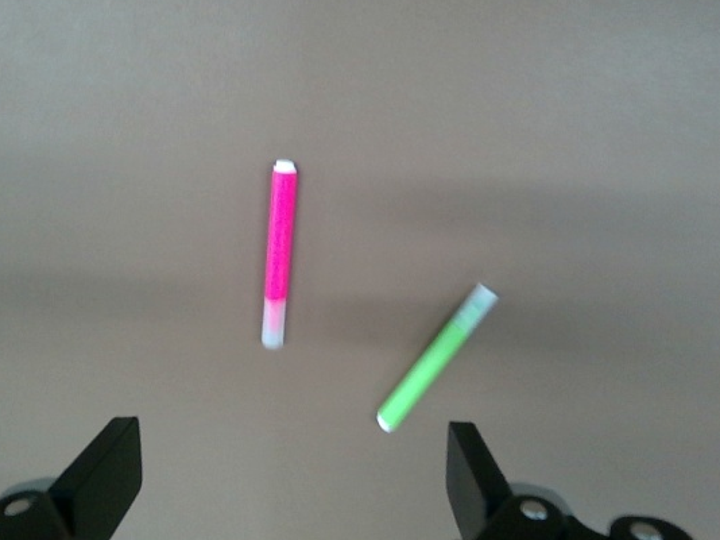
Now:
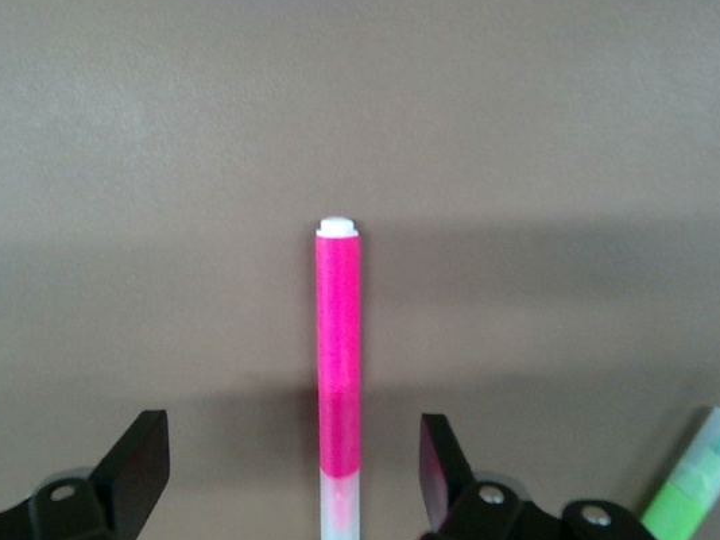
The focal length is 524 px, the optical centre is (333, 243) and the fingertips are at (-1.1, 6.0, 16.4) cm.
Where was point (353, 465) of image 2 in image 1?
[283, 293]
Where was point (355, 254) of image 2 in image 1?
[293, 182]
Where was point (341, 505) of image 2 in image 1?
[274, 317]
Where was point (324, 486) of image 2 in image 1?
[266, 306]
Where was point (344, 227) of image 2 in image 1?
[288, 165]
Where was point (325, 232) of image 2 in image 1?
[278, 168]
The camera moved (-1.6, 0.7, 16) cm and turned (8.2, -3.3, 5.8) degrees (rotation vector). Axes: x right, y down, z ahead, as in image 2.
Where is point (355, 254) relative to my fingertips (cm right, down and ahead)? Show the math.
In image 1: (293, 182)
Lens distortion: small
Without the rotation = (293, 182) rotated by (-8.2, 3.3, -5.8) degrees = (321, 260)
Disparity in x = 321 − 355 = -34 px
Pixels from centre = 321 − 333 = -12 px
Depth = (focal length × move right − pixels from centre × move ahead) ÷ disparity = (524 × (-1.6) − (-12) × 16) ÷ (-34) = (-838.4 − (-192)) ÷ (-34) = -646.4 ÷ (-34) = 19.0 cm
Right of the camera = (x − centre x) × depth ÷ focal length = (355 − 333) × 19.0 ÷ 524 = 0.8 cm
Down from the camera = (y − centre y) × depth ÷ focal length = (254 − 243) × 19.0 ÷ 524 = 0.4 cm
From the fingertips = (right, down, depth) − fingertips = (0.8, 0.4, 19.0) − (-1.1, 6.0, 16.4) = (1.9, -5.6, 2.6) cm
Between the fingers? no
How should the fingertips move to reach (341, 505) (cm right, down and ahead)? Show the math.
In image 1: (274, 317)
Lens distortion: small
Without the rotation = (274, 317) rotated by (-8.2, 3.3, -5.8) degrees = (315, 399)
Disparity in y = 399 − 505 = -106 px
Pixels from centre = 399 − 243 = 156 px
Depth = (focal length × move down − pixels from centre × move ahead) ÷ disparity = (524 × 0.7 − 156 × 16) ÷ (-106) = (366.8 − 2496) ÷ (-106) = -2129.2 ÷ (-106) = 20.1 cm
Right of the camera = (x − centre x) × depth ÷ focal length = (341 − 333) × 20.1 ÷ 524 = 0.3 cm
Down from the camera = (y − centre y) × depth ÷ focal length = (505 − 243) × 20.1 ÷ 524 = 10.1 cm
From the fingertips = (right, down, depth) − fingertips = (0.3, 10.1, 20.1) − (-1.1, 6.0, 16.4) = (1.4, 4.1, 3.7) cm
Between the fingers? no
